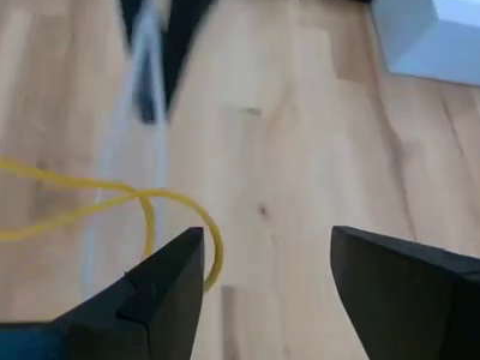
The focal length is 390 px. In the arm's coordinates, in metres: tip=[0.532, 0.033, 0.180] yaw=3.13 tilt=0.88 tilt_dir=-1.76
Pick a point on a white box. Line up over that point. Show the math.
White box: at (469, 29)
Spot straight below the gripper: (189, 325)
Error right in the image ~ 0.244 m
Error up in the image ~ 0.264 m
Image right, in the arm's axes = (cos(yaw), sin(yaw)) = (cos(3.13), sin(3.13)) = (-1.000, 0.012)
Image up, in the arm's axes = (-sin(yaw), cos(yaw)) = (-0.012, -1.000)
Move = error right * image right + error up * image up = 0.244 * (-1.000, 0.012) + 0.264 * (-0.012, -1.000) = (-0.247, -0.261) m
Target = tip + move = (0.532, 0.033) + (-0.247, -0.261) = (0.285, -0.228) m
Distance to move = sqrt((-0.247)**2 + (-0.261)**2) = 0.359 m
Lined up before moving (within 0.02 m)? 0.359 >= 0.02, so no
